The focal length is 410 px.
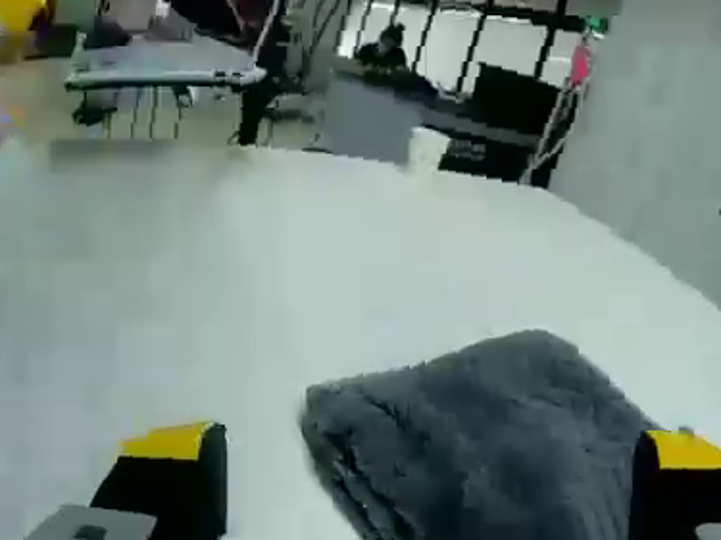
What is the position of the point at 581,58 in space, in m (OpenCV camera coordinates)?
(1.331, -1.312, 1.995)

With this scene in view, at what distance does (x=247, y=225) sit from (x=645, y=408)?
0.444 metres

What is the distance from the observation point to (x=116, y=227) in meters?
0.422

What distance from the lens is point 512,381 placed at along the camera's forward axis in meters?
0.284

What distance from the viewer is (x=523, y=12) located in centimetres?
210.4

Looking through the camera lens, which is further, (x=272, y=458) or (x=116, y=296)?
(x=116, y=296)

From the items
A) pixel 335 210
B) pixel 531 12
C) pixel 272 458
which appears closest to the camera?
pixel 272 458

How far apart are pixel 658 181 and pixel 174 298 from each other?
852 mm

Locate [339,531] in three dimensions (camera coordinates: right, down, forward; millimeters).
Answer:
(-19, 165, 219)

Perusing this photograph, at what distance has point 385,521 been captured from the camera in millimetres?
222

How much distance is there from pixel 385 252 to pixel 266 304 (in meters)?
0.138

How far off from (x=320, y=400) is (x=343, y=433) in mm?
31

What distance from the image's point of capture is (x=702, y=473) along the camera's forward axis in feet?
0.212

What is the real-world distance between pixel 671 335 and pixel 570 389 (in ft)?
0.632

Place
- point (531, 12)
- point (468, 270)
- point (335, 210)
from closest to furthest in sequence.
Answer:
point (468, 270), point (335, 210), point (531, 12)

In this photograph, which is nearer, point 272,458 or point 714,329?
point 272,458

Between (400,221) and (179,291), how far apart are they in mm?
254

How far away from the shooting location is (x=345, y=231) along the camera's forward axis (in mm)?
446

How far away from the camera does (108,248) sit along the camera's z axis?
396 mm

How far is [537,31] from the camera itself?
6.929 feet

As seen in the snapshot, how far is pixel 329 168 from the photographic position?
21.55 inches

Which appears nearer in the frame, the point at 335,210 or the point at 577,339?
the point at 577,339

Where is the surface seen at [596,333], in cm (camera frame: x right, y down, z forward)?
(23.3, 6.7, 35.4)
